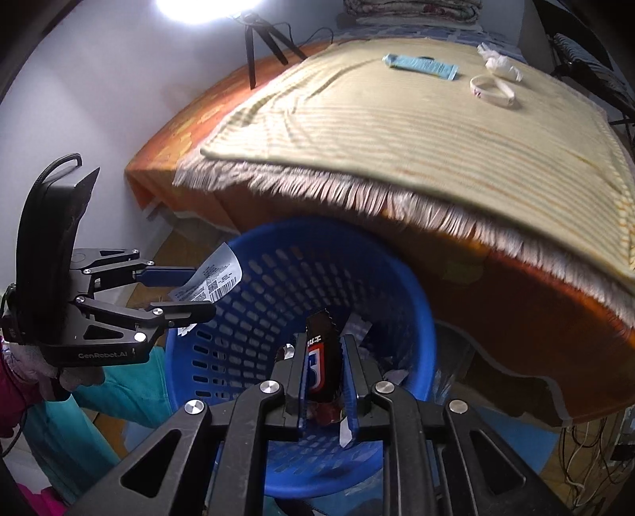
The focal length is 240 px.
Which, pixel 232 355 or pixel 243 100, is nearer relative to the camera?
pixel 232 355

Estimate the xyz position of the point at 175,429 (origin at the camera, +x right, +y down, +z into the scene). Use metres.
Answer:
(-0.042, 0.044, 0.051)

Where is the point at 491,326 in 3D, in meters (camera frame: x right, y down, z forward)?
(0.161, 0.047, 0.185)

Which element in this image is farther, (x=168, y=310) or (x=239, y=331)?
(x=239, y=331)

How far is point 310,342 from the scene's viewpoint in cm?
11.7

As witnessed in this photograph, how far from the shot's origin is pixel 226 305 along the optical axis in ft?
0.923

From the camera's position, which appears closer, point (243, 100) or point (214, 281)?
point (214, 281)

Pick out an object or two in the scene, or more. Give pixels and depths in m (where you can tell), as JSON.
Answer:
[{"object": "white ring", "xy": [492, 91]}, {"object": "striped fringed blanket", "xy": [437, 131], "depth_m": 0.160}, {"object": "light blue packet", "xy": [421, 66]}, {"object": "white wrapper", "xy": [210, 278], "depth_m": 0.198}, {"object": "basket", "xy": [405, 286], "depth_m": 0.173}, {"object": "ring light tripod", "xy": [251, 55]}]

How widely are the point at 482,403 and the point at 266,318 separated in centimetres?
38.3

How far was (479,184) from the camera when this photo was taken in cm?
12.9

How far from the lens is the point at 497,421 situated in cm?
27.4

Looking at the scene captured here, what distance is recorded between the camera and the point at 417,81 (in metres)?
0.206

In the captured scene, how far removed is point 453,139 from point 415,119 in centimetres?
4.3

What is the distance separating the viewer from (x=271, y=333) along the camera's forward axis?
375mm

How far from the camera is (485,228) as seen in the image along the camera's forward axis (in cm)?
12.1

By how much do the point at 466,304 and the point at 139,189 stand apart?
2.834 feet

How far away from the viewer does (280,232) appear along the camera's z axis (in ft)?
0.790

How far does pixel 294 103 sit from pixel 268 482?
38.4cm
